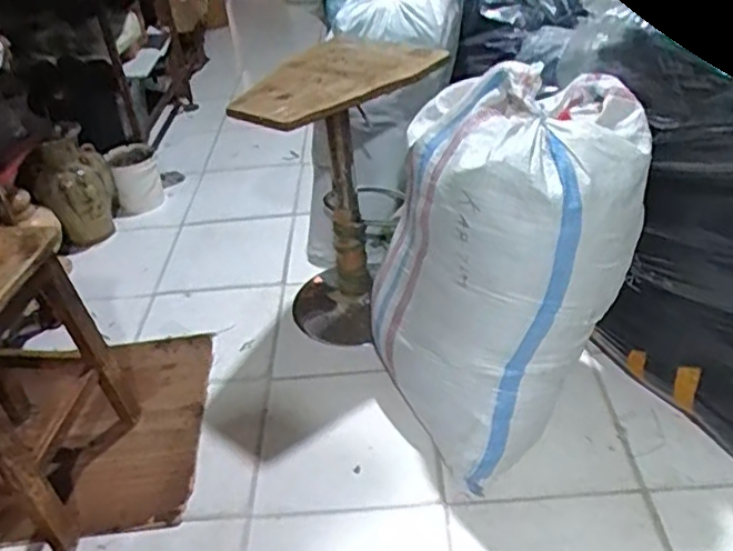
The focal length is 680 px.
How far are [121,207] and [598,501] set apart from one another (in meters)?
1.920

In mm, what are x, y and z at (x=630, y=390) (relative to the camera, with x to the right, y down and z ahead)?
(633, 276, 1635)

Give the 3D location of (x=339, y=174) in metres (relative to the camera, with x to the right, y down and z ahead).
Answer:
(-0.068, -0.253, 1.715)

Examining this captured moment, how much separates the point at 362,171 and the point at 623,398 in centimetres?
88.3

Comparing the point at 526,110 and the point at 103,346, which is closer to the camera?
the point at 526,110

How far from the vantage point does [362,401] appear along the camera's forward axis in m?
1.629

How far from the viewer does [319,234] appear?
213.5 cm

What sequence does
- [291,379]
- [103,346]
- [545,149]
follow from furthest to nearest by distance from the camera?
[291,379], [103,346], [545,149]

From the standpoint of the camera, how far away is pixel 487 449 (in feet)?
4.636

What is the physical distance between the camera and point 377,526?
4.541 ft

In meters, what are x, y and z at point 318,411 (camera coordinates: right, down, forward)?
(-0.116, 0.326, 1.634)

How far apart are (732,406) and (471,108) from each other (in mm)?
817

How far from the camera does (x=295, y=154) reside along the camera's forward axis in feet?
9.184

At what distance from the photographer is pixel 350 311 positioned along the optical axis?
1.937 meters

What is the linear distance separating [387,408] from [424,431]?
5.11 inches

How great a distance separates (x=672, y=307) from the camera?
144.3 cm

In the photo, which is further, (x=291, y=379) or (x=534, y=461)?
(x=291, y=379)

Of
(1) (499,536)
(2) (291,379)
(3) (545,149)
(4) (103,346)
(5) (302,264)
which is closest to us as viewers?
(3) (545,149)

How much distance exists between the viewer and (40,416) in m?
1.730

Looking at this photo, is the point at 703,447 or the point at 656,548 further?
the point at 703,447

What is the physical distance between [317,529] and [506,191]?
77.9cm

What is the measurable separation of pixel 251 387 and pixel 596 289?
897mm

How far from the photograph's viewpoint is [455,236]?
1.279m
